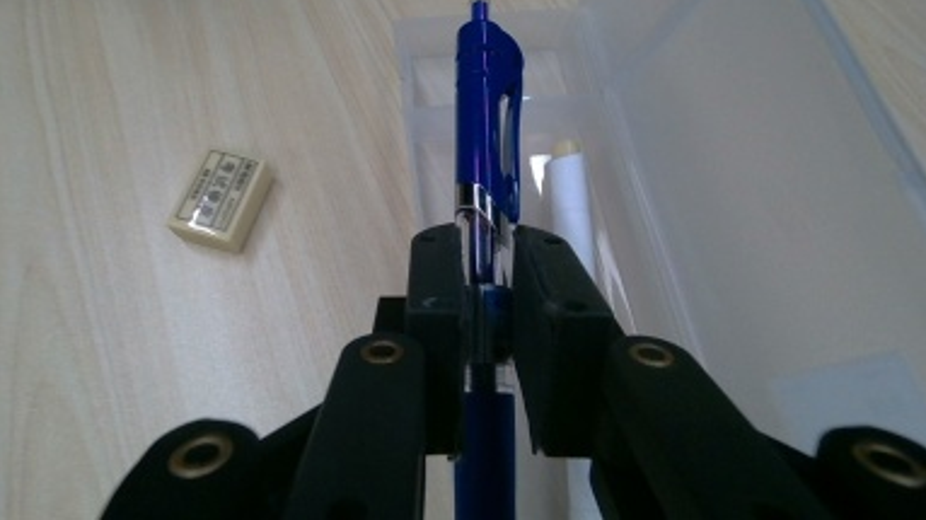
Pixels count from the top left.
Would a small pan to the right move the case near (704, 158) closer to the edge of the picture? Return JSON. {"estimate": "no"}
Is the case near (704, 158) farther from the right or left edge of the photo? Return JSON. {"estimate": "left"}
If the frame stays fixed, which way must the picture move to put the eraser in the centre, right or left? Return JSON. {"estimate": "right"}
